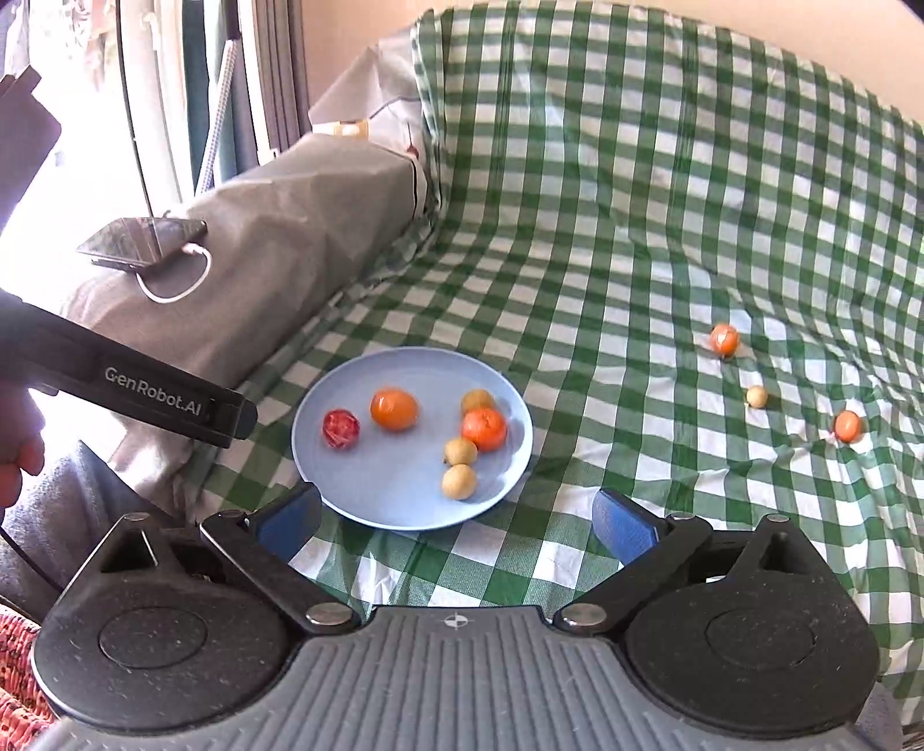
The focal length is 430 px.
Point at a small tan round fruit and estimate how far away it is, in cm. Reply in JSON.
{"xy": [460, 480], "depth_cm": 31.6}
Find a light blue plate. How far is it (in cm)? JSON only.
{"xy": [383, 483], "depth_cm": 33.2}
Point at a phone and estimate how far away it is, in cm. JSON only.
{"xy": [130, 244], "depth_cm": 29.8}
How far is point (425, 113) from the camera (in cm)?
59.9
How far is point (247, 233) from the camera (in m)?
0.361
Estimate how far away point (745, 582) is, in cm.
5.7
